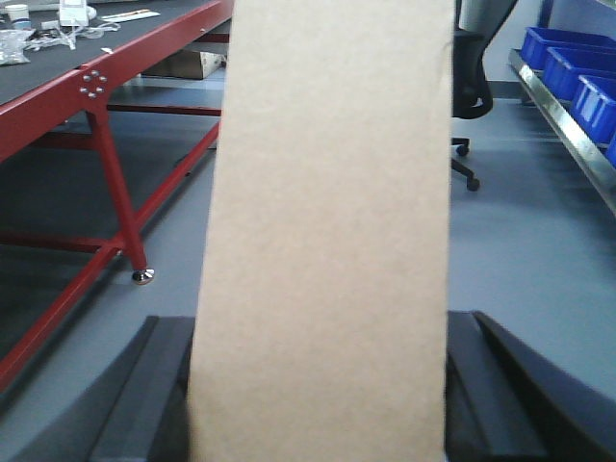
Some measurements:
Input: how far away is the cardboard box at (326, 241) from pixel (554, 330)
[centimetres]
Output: Around 162.3cm.
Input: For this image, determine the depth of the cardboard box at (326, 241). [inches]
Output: 3.4in or so.
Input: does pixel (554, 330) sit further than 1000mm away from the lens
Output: yes
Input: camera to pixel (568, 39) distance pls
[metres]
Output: It's about 2.510m away.
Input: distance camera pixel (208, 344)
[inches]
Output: Roughly 3.3in.
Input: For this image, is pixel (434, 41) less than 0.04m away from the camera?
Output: no
